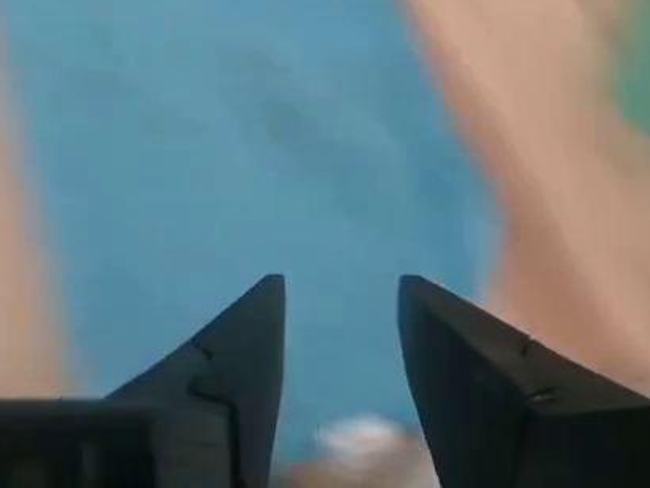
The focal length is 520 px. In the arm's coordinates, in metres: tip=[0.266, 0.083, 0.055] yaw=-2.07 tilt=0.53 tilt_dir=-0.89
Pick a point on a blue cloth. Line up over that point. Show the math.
Blue cloth: at (244, 150)
Spot straight below the gripper: (279, 283)
Offset right in the image ≈ -0.013 m
Offset up in the image ≈ 0.047 m
Image right, in the arm's axes = (cos(yaw), sin(yaw)) = (cos(-2.07), sin(-2.07)) = (-0.479, -0.878)
Image up, in the arm's axes = (-sin(yaw), cos(yaw)) = (0.878, -0.479)
Move = offset right × image right + offset up × image up = -0.013 × (-0.479, -0.878) + 0.047 × (0.878, -0.479) = (0.047, -0.011) m
Target = tip + move = (0.266, 0.083) + (0.047, -0.011) = (0.313, 0.072) m
Distance to move = √(0.047² + (-0.011)²) = 0.048 m
Lined up before the move (within 0.02 m)? 0.048 ≥ 0.02, so no
